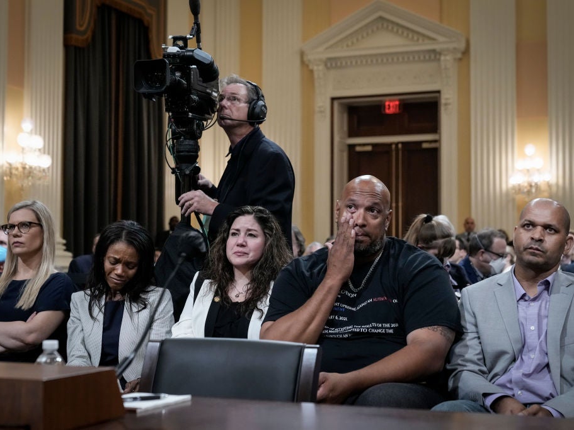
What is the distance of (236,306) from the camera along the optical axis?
291 centimetres

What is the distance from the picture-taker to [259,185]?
10.3ft

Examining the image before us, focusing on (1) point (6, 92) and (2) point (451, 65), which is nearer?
(1) point (6, 92)

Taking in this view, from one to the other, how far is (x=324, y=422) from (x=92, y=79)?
850 cm

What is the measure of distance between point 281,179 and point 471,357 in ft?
3.41

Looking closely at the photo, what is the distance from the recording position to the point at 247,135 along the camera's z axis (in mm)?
3186

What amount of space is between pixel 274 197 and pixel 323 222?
730 centimetres

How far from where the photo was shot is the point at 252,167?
3137 millimetres

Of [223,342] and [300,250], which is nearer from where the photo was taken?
[223,342]

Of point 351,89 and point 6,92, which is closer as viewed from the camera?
point 6,92

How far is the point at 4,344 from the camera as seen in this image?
10.3 feet

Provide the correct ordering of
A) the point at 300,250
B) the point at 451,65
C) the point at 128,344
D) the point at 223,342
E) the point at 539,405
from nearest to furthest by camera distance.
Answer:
the point at 223,342 → the point at 539,405 → the point at 128,344 → the point at 300,250 → the point at 451,65

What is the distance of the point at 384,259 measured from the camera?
8.80 feet

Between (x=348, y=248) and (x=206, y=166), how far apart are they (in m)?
8.17

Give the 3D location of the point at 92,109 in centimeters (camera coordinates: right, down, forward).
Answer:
(-226, -122, 924)

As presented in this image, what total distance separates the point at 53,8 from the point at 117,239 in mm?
6298

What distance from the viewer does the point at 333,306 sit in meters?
2.60

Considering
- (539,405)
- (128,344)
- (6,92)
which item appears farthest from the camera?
(6,92)

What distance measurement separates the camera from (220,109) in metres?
3.18

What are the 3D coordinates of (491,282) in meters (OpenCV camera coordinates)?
(0.67, 0.22, 2.64)

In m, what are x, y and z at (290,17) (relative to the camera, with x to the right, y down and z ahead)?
(0.04, -2.63, 10.64)

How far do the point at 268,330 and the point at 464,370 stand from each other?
0.64m

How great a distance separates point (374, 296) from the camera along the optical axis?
102 inches
